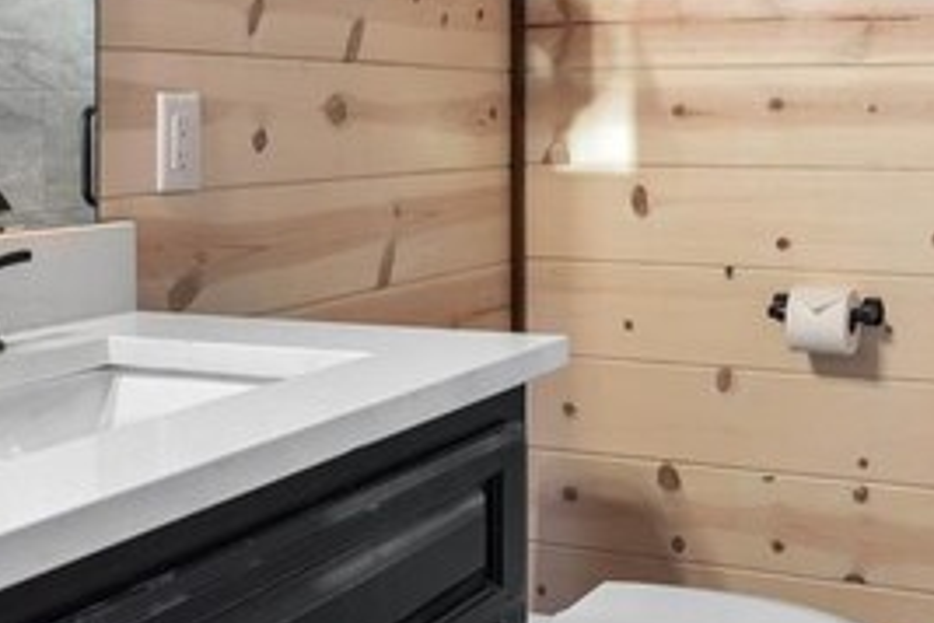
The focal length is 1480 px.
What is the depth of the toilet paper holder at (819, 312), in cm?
237.5
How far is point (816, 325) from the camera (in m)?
2.373
